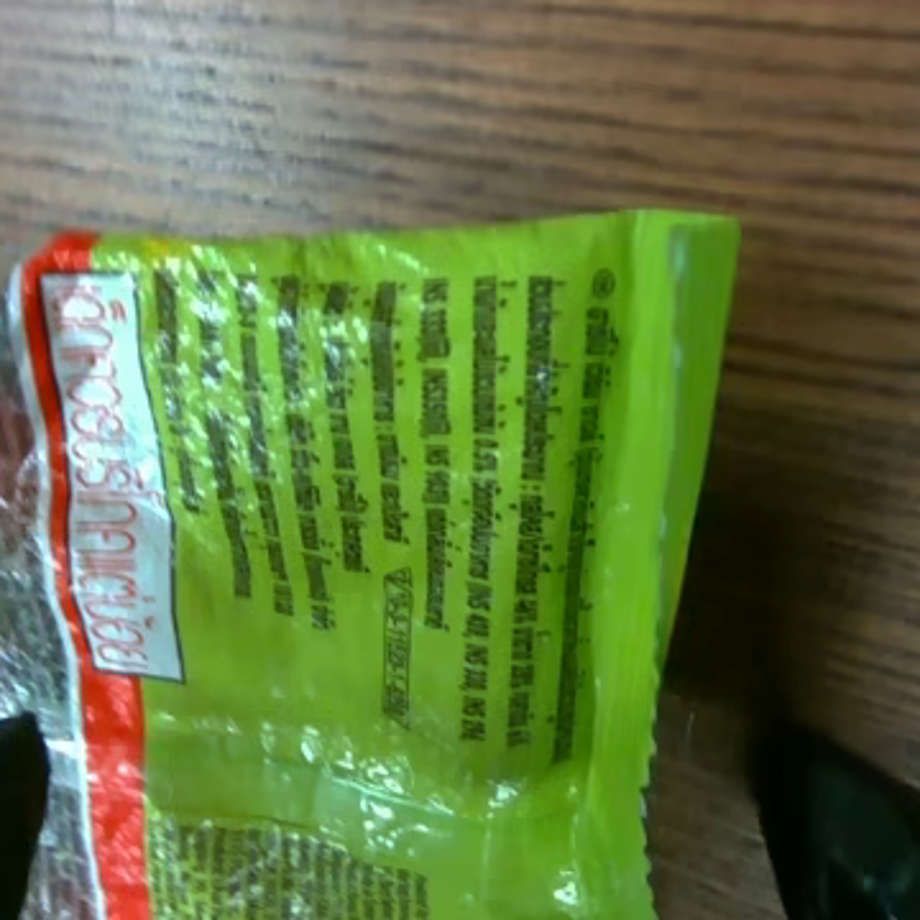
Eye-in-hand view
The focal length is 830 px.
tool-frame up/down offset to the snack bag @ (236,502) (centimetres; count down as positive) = -2.9
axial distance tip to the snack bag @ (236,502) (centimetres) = 0.9
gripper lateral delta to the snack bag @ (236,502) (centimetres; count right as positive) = -1.9
